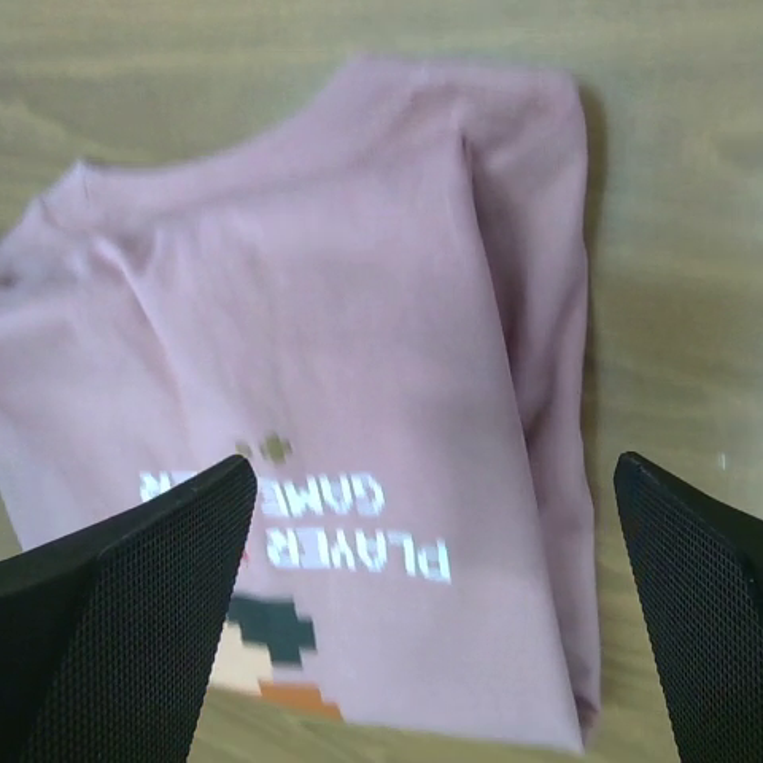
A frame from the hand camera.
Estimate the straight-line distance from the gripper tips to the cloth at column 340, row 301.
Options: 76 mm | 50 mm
76 mm
